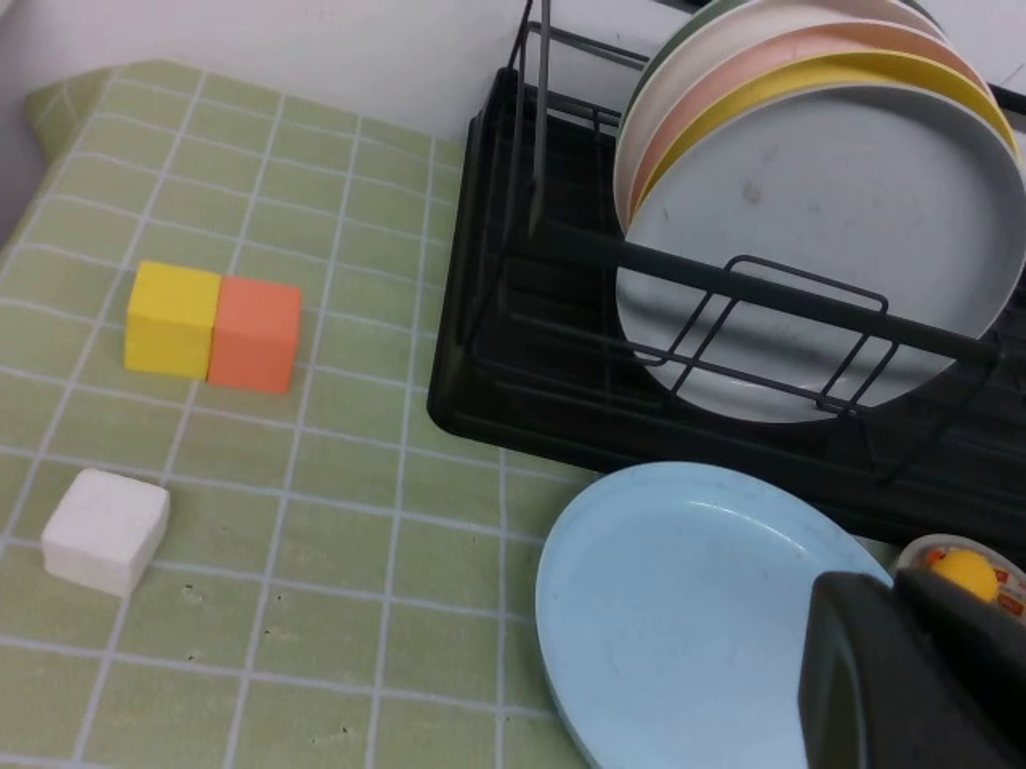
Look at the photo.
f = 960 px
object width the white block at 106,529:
3.9 cm
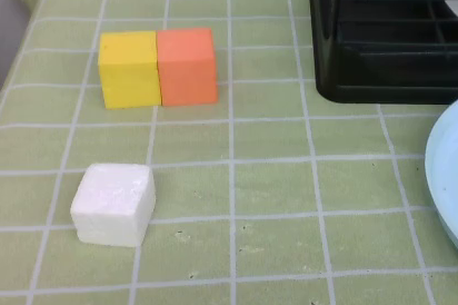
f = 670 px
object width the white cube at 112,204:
4.5 cm
